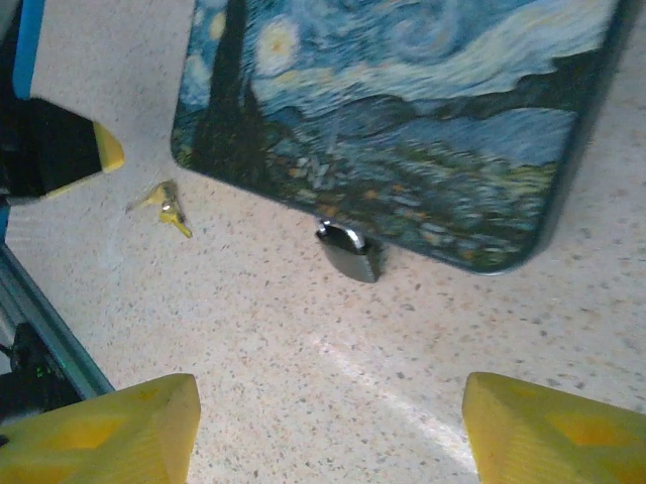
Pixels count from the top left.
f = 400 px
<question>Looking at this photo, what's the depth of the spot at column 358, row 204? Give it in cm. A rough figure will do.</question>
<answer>14</answer>
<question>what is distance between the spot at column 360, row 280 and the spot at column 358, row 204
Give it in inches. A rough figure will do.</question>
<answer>3</answer>
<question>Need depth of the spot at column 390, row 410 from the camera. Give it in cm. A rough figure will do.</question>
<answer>21</answer>
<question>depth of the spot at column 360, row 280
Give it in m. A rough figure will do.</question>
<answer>0.21</answer>
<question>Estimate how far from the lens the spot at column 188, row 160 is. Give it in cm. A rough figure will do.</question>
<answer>19</answer>
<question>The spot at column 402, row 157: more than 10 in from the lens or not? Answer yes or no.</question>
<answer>no</answer>
